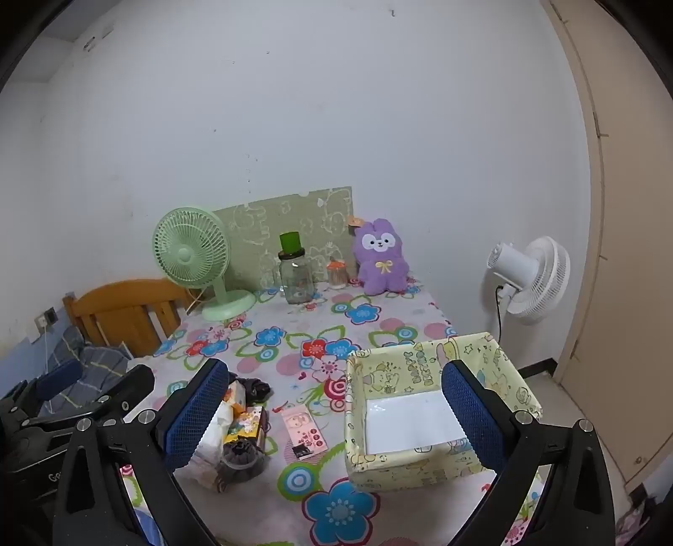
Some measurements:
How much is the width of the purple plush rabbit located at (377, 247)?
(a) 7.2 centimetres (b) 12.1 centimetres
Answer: (b)
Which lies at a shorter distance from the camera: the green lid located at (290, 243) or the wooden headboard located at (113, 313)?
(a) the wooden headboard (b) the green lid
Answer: (b)
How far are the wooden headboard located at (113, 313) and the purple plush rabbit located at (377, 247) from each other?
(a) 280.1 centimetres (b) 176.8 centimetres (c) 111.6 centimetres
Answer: (c)
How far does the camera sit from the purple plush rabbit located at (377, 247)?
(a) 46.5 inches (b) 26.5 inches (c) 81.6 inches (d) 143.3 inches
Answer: (b)
